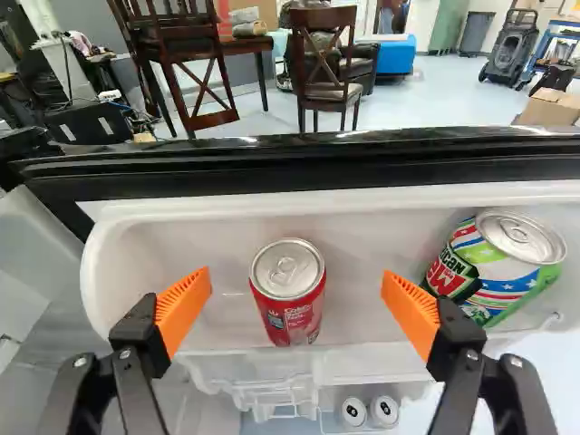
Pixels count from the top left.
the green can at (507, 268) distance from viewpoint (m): 0.13
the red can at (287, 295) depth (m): 0.14
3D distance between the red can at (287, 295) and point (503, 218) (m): 0.17
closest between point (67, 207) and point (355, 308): point (67, 207)
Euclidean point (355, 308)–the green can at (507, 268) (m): 0.13
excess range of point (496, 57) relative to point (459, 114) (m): 0.81
